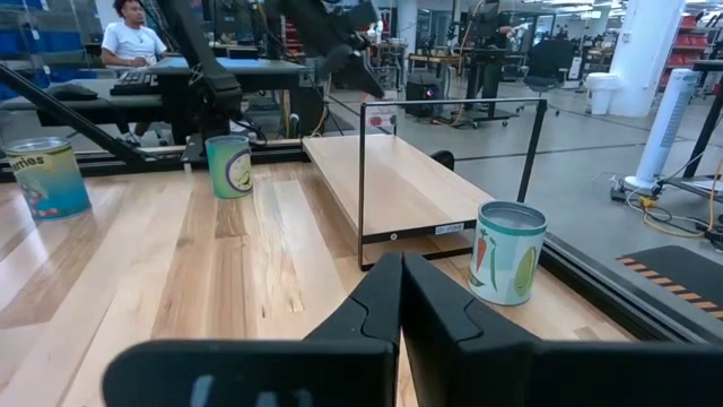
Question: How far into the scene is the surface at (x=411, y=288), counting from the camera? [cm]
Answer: I'd say 8.6 cm.

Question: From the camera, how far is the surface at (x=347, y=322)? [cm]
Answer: Somewhere near 6.2 cm.

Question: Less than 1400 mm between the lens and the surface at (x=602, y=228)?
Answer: no

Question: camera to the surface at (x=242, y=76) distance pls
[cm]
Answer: Estimated at 113.4 cm.

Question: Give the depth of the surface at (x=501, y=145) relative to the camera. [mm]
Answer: Depth: 3926 mm.

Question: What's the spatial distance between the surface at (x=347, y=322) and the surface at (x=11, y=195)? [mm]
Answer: Around 766 mm, point to point.

